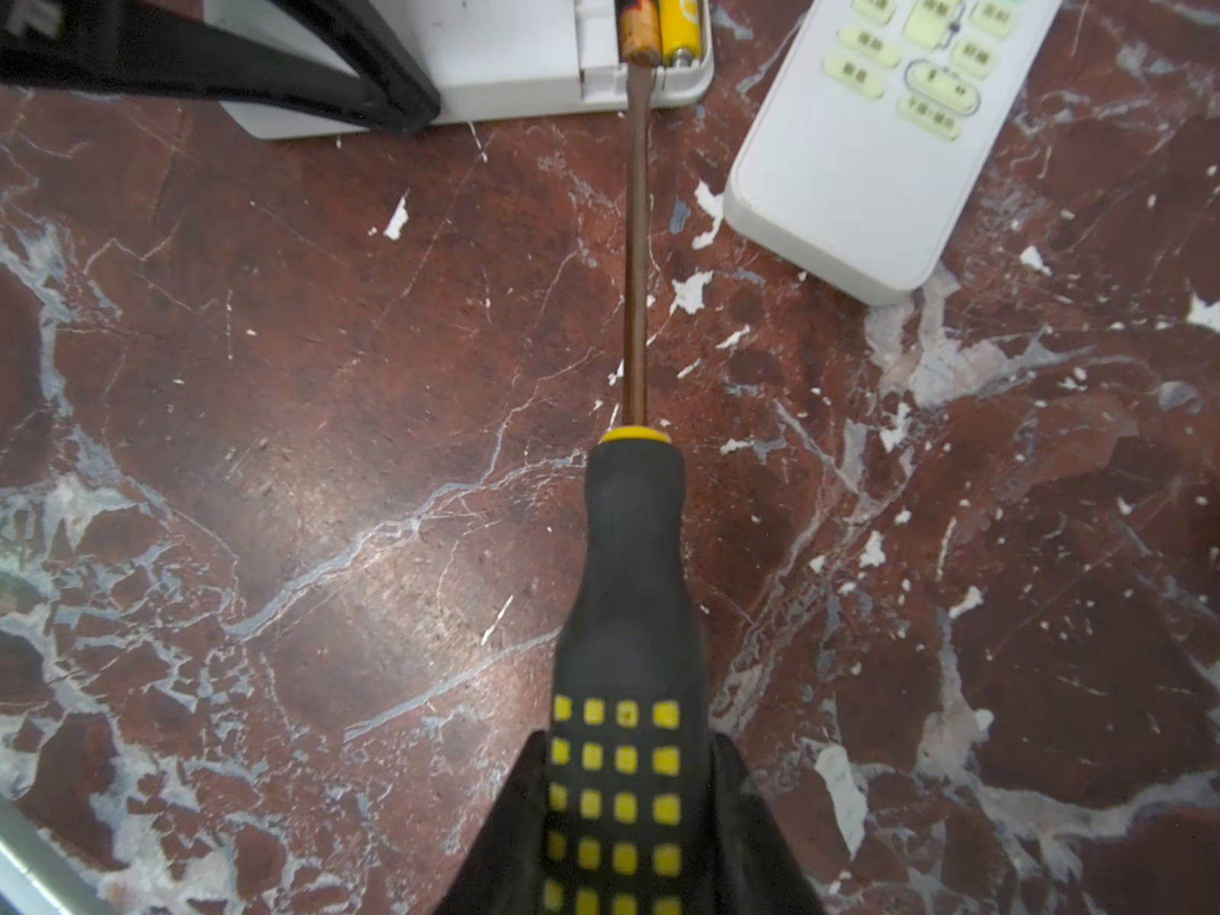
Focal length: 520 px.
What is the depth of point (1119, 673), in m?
0.139
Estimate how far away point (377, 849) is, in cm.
13.8
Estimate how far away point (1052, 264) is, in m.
0.142
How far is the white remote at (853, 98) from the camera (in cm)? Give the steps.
Physical size ≈ 5.4 cm
Edge pixels: (782, 64), (984, 161)
Size in the image = √((984 − 782)² + (161 − 64)²) = 224 px
Distance from the camera = focal length × physical size / size in the image = 520 × 5.4 / 224 = 12.5 cm
